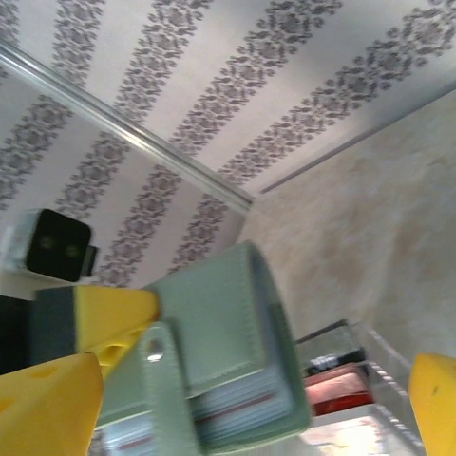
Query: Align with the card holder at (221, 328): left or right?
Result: Left
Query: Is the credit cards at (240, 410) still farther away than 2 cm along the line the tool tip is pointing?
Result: Yep
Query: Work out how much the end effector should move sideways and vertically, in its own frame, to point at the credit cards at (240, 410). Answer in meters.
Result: Left: 0.006 m and down: 0.059 m
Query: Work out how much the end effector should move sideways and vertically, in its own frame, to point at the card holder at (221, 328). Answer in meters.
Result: Left: 0.014 m and down: 0.032 m
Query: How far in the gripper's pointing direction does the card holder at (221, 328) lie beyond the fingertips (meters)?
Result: 0.055 m
